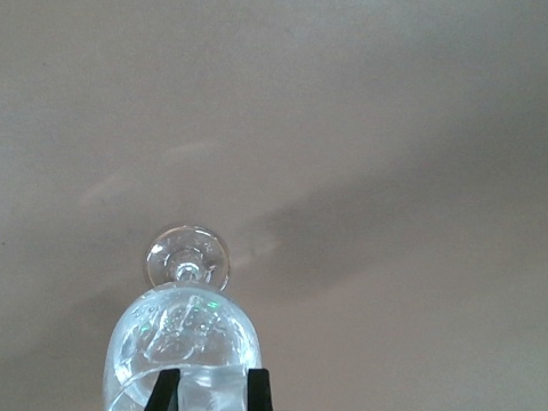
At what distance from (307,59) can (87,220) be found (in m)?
0.210

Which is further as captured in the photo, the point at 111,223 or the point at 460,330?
the point at 460,330

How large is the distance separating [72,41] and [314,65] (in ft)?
0.581

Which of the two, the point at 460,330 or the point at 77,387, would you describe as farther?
the point at 460,330

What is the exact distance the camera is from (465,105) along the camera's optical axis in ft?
1.213

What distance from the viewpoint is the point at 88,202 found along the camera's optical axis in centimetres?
33.6

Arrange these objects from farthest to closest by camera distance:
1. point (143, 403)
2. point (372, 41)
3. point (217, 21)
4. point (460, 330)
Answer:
point (460, 330) → point (372, 41) → point (217, 21) → point (143, 403)

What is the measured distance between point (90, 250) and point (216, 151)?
0.128m

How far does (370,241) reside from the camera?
38.1cm

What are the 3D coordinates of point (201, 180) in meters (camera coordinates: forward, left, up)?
(0.347, 0.057, 0.019)

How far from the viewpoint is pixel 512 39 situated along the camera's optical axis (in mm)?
365

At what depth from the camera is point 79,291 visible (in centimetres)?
34.9

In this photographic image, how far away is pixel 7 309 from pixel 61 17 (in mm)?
231

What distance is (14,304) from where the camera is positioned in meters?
0.342

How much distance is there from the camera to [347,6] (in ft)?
1.111

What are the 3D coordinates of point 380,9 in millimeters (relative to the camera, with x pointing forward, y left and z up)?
(343, -79, 145)

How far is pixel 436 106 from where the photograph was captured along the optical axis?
36.6cm
